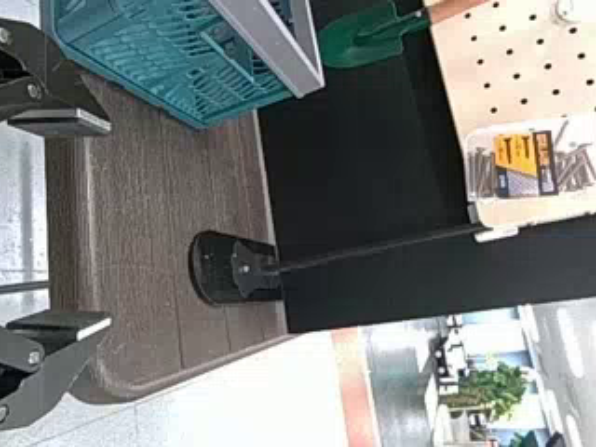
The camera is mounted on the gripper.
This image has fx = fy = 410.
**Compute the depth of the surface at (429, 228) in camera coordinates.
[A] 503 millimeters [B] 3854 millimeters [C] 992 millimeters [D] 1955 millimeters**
A

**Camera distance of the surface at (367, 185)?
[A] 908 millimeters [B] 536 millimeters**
B

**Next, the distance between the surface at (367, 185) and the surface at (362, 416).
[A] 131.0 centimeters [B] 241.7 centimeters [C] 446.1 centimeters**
B

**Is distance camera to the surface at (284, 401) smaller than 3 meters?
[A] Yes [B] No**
A

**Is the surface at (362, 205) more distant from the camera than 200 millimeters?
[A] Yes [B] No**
A

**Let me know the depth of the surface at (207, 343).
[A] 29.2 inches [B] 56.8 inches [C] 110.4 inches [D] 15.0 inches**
D

